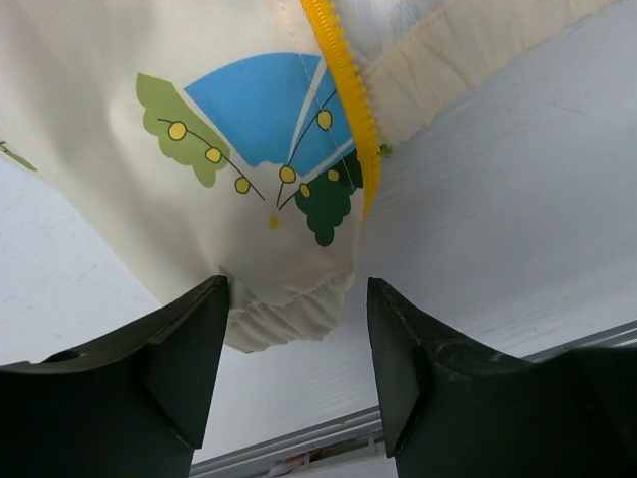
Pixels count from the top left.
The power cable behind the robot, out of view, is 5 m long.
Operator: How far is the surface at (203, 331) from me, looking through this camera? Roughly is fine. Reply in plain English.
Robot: That's 115 mm.
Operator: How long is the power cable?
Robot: 5 m
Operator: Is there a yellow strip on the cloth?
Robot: Yes, a yellow strip with a toothed edge runs along it.
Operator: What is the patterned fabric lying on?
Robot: A pale, smooth surface
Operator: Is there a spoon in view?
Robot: No, there is no spoon in view.
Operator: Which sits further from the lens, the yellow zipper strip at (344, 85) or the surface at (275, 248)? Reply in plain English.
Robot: The surface at (275, 248) is further.
